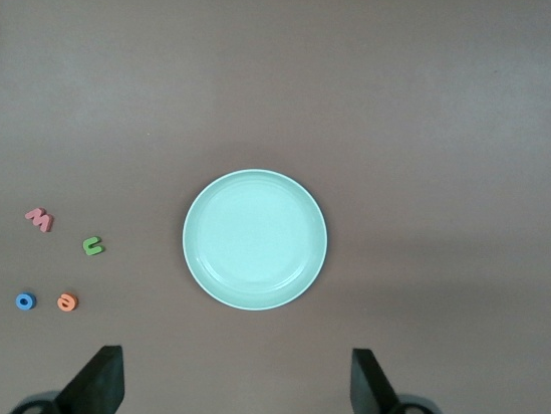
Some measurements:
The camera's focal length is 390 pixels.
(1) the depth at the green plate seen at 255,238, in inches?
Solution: 22
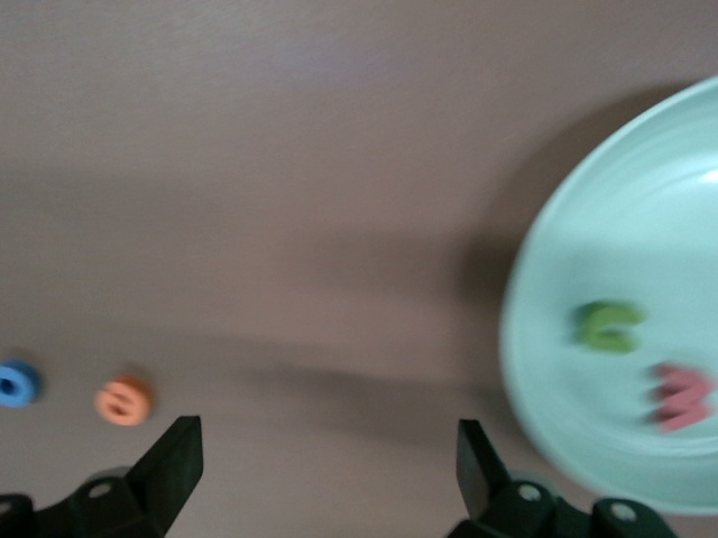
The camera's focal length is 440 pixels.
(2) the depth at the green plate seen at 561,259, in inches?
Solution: 8
